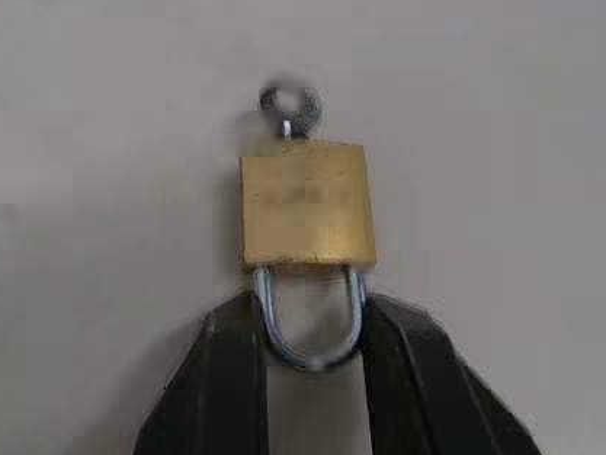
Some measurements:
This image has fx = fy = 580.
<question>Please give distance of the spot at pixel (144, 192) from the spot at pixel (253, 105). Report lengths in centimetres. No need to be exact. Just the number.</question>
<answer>3</answer>
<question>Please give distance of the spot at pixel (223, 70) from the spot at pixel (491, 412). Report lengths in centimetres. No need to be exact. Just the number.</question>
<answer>8</answer>
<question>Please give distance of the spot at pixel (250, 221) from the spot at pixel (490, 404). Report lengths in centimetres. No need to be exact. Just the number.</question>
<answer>5</answer>
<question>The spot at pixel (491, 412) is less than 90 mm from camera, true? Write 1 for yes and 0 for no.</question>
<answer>1</answer>
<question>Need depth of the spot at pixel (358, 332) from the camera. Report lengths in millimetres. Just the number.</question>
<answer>94</answer>
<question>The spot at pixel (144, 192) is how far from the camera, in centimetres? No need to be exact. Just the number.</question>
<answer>11</answer>
